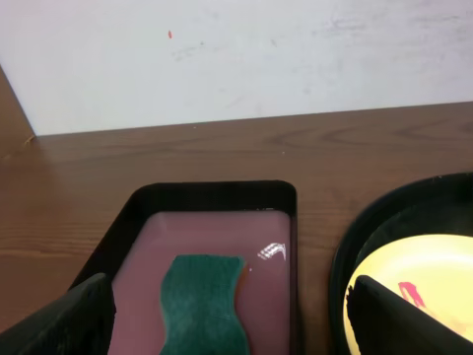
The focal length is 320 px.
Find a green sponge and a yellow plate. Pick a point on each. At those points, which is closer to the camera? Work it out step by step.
Green sponge: at (204, 329), depth ≈ 23.0 cm
Yellow plate: at (469, 279), depth ≈ 25.8 cm
Comparison: 23.0 < 25.8
Closer: green sponge
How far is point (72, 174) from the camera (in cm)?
52.1
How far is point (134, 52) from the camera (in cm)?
56.1
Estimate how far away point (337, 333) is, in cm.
23.2
